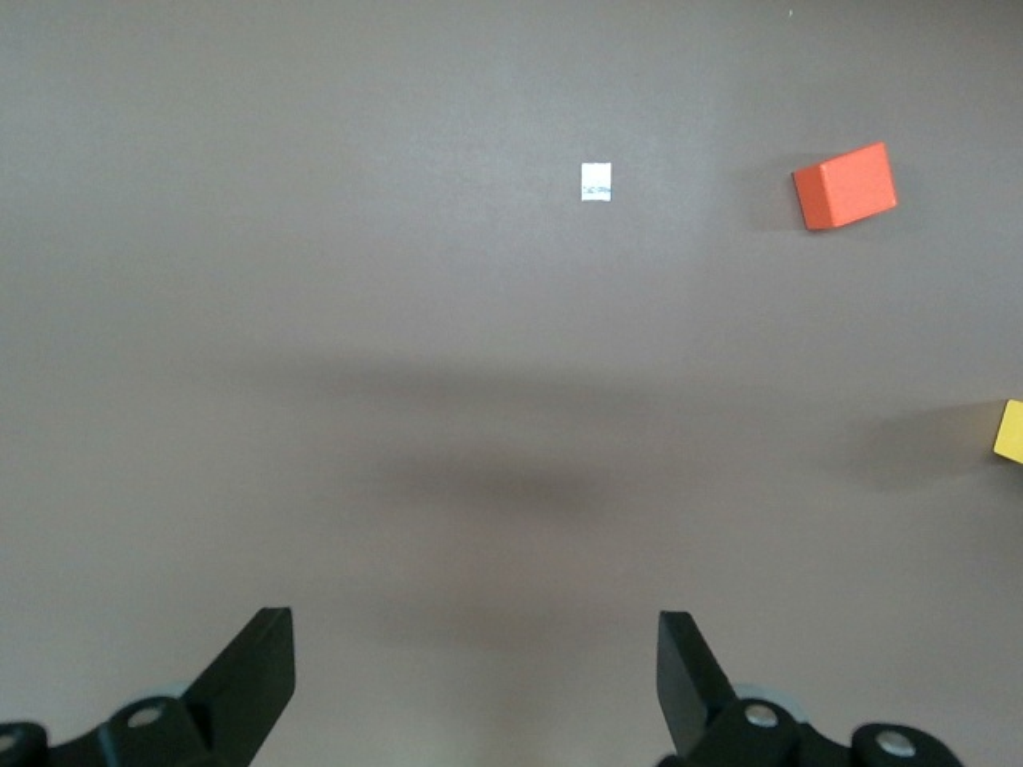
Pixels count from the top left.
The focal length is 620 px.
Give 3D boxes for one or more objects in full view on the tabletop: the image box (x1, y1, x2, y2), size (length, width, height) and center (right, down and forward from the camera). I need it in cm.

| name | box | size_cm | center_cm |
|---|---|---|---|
| orange block | [793, 142, 898, 230] | [6.1, 5.1, 4.4] | [26.1, -15.5, 49.0] |

